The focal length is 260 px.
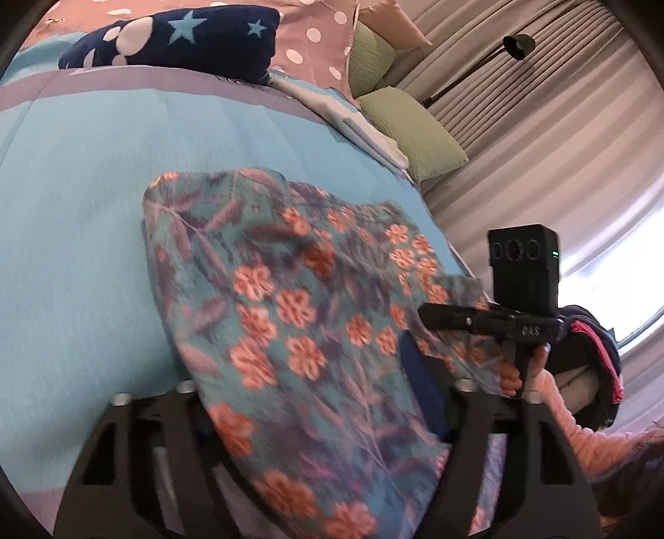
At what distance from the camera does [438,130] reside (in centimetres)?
88.7

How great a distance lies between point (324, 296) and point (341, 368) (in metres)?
0.036

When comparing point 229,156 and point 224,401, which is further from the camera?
point 229,156

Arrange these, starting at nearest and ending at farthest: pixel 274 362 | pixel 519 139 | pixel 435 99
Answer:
1. pixel 274 362
2. pixel 519 139
3. pixel 435 99

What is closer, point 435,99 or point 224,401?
point 224,401

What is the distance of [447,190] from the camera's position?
3.595 feet

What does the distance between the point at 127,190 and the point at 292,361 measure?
115mm

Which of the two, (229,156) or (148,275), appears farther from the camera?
(229,156)

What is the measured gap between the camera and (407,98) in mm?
967

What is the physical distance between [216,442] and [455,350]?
6.68 inches

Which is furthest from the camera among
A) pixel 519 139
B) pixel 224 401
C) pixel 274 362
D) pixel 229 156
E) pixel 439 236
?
pixel 519 139

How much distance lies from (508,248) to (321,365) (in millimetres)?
207

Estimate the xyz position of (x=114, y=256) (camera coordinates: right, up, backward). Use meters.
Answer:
(-0.088, 0.006, -0.078)

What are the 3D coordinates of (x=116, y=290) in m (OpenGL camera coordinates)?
(-0.081, -0.008, -0.073)

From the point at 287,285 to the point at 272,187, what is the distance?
0.047 m

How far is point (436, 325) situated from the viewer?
0.535ft

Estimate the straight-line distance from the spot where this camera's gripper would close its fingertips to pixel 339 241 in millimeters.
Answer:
53

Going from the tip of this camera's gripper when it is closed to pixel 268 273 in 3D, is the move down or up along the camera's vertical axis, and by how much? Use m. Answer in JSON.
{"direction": "up", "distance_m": 0.033}

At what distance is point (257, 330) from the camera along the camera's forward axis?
0.309 feet

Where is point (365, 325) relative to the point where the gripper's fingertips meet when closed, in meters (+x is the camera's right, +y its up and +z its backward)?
(0.021, 0.004, -0.006)

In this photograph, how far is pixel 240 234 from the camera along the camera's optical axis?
10.3 centimetres

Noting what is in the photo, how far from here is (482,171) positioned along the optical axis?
96.2 cm

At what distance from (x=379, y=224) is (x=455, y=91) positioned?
1.246 metres

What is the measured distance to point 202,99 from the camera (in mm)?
167

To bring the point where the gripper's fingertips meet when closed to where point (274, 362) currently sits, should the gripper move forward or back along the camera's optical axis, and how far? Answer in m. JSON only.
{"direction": "back", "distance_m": 0.040}

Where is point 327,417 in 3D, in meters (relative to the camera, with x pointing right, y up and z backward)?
(0.000, -0.060, -0.091)

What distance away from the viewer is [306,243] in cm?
11.9
